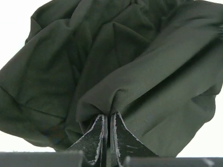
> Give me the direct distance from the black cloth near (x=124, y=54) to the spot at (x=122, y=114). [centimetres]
Roughly 7.7 cm.
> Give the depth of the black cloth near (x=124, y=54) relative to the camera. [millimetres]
Approximately 227 mm.
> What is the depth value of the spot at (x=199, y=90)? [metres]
Close to 0.227 m.
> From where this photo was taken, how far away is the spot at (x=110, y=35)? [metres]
Roughly 0.221 m.
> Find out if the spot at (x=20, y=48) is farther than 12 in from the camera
No.
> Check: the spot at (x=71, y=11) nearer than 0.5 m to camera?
Yes.
